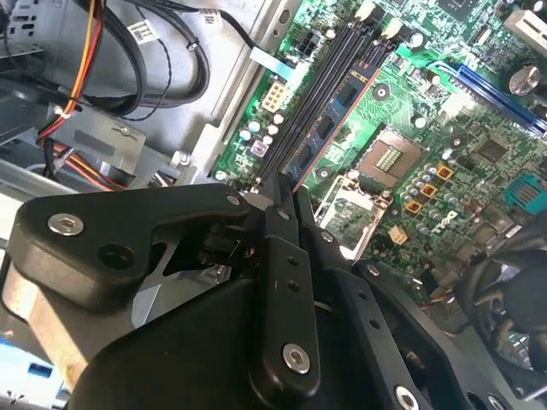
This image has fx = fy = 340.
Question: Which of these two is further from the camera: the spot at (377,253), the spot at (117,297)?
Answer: The spot at (377,253)

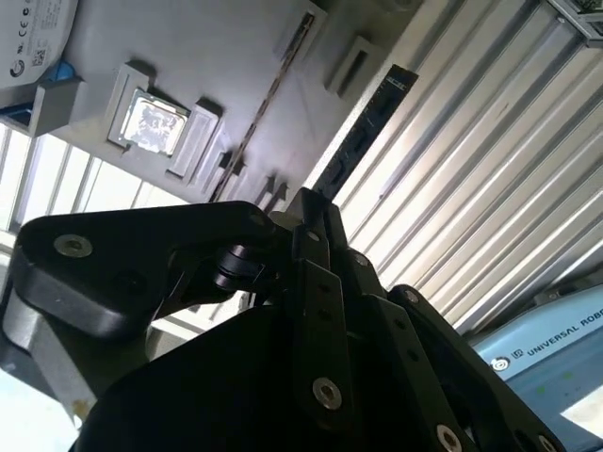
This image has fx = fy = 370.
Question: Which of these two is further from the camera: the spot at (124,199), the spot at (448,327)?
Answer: The spot at (124,199)

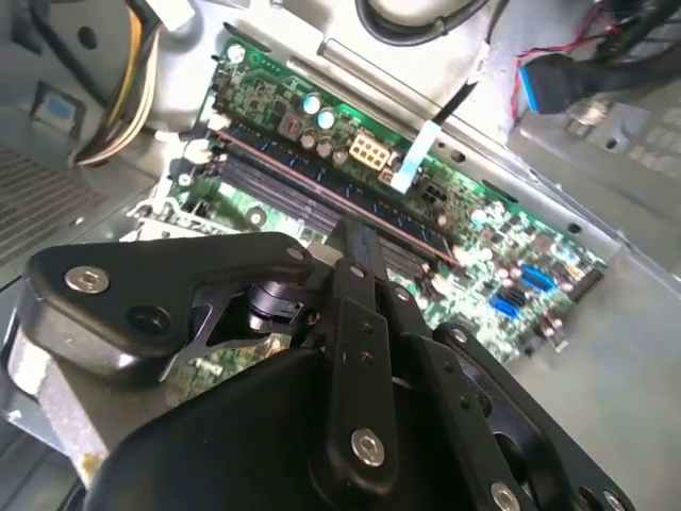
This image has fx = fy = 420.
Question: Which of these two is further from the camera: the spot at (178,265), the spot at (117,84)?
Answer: The spot at (117,84)

